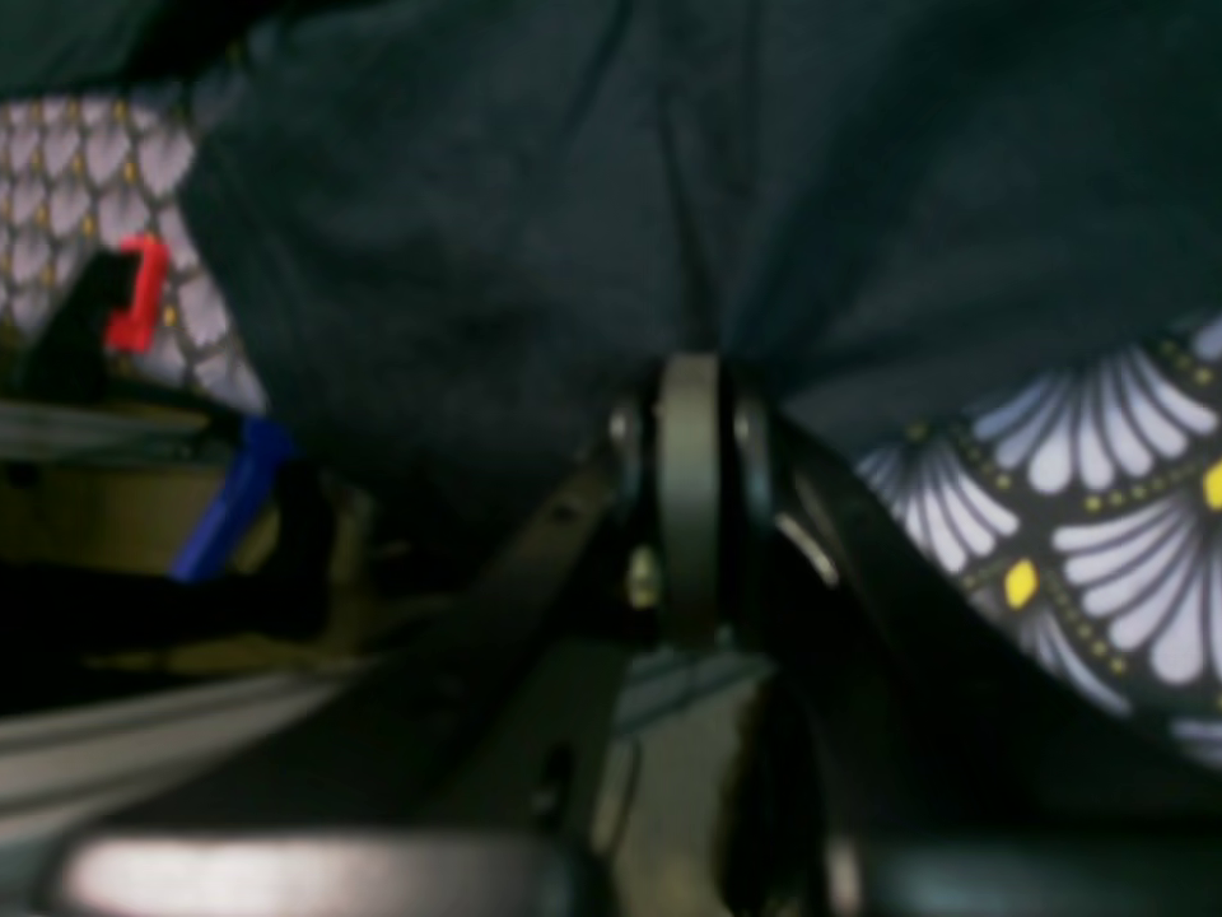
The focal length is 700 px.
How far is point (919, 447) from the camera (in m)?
0.11
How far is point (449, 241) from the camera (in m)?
0.15
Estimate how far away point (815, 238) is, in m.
0.11
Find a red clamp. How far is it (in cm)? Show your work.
Location: (129, 335)
Edge pixels: (128, 352), (147, 236)
Size in the image = √((147 - 128)² + (352 - 236)²) = 118 px
Physical size ≈ 3.6 cm
Depth = focal length × physical size / size in the image = 700 × 3.6 / 118 = 21.4 cm
